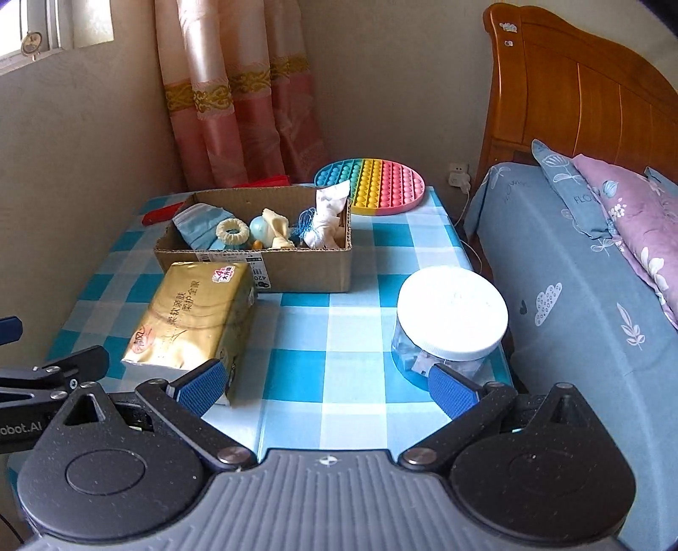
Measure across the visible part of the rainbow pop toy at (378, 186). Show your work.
Actual size ≈ 19.4 cm
Edges: (314, 181), (424, 191)
Apparent size = sqrt((424 - 314)^2 + (191 - 181)^2) = 110 px
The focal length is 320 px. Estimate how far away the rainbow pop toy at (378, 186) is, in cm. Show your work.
Distance from the camera = focal length * actual size / apparent size = 320 * 19.4 / 110 = 56.4 cm
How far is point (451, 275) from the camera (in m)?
0.276
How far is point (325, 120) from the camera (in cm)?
106.0
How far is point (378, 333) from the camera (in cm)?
32.3
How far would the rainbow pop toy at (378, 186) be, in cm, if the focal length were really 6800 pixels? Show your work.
Distance from the camera = focal length * actual size / apparent size = 6800 * 19.4 / 110 = 1199.3 cm
